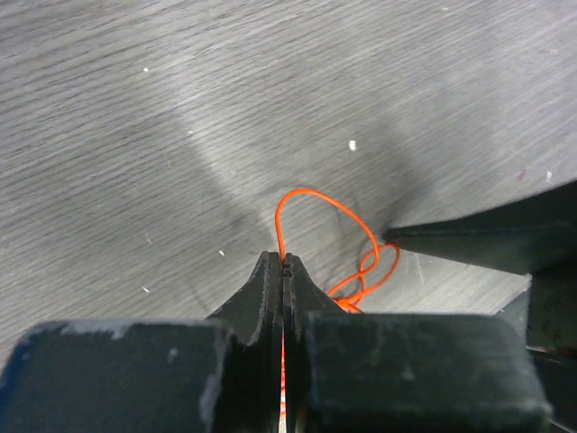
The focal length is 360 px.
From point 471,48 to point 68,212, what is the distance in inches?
8.12

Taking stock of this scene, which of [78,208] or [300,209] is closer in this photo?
[78,208]

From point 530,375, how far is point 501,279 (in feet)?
0.930

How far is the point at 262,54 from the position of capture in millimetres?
138

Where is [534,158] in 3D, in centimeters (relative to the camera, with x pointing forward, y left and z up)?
(24.4, -17.1, 4.2)

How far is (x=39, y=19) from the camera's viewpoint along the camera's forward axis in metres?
0.105

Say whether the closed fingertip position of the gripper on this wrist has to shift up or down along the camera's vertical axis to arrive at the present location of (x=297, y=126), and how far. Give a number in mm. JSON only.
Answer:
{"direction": "up", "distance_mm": 58}

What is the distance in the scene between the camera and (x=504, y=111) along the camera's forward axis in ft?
0.705

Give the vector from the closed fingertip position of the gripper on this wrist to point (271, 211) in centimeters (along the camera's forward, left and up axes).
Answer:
(1.3, 0.5, 2.1)

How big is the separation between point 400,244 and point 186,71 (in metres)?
0.138

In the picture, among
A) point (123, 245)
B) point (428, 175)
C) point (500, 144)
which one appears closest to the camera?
point (123, 245)

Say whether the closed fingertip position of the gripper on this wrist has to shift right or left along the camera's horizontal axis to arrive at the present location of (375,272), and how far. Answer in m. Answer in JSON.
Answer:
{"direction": "right", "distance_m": 0.053}

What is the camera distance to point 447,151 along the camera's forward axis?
203 mm

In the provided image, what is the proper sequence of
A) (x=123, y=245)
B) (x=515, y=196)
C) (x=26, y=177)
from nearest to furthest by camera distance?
(x=26, y=177)
(x=123, y=245)
(x=515, y=196)

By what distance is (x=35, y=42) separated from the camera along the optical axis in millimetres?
106

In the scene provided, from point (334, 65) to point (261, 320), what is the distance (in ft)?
0.392

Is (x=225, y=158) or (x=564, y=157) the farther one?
(x=564, y=157)

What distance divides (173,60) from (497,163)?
205 mm

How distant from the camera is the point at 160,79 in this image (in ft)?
0.410

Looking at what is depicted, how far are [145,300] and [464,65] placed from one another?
0.198 m

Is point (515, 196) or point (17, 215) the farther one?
point (515, 196)

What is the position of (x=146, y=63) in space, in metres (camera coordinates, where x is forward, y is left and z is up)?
(0.121, 0.049, 0.053)

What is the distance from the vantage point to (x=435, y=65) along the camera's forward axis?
0.180 meters

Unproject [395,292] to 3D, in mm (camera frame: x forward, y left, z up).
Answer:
(219, -66, -46)

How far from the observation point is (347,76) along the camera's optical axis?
0.520ft

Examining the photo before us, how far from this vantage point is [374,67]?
0.163 m

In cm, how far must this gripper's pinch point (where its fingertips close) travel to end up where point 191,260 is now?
3.9
